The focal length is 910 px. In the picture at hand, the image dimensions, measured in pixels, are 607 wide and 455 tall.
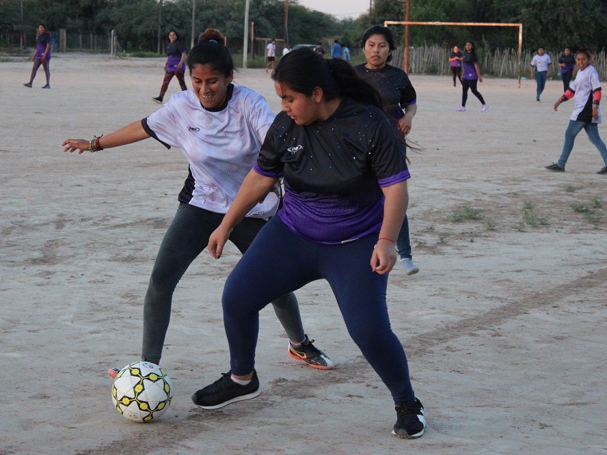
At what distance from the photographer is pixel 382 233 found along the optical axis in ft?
12.2

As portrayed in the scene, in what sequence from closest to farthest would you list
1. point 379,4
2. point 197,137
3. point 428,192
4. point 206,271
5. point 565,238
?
point 197,137, point 206,271, point 565,238, point 428,192, point 379,4

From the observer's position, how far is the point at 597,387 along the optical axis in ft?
15.2

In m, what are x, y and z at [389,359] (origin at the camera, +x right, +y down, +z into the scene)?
(0.37, 0.56, 3.89)

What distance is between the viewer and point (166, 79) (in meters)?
21.9

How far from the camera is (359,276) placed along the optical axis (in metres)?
3.83

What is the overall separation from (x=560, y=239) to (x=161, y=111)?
503cm

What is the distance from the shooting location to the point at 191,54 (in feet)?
14.4

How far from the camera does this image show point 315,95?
3.77 metres

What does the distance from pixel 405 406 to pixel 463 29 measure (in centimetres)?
6179

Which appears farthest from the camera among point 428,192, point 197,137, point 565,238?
point 428,192

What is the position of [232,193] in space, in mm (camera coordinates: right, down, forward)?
(-357, -171, 4597)

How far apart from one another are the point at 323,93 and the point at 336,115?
0.12 metres

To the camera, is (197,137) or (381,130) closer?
(381,130)

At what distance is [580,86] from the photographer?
1274cm

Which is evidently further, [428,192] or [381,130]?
[428,192]

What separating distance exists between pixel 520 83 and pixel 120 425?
40833 millimetres

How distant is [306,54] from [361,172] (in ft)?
1.80

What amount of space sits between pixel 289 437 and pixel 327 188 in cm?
108

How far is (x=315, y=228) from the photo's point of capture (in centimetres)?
392

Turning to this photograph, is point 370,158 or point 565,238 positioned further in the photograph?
point 565,238

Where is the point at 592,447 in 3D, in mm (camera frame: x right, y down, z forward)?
(1217, 927, 3850)

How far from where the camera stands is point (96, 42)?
7784 cm
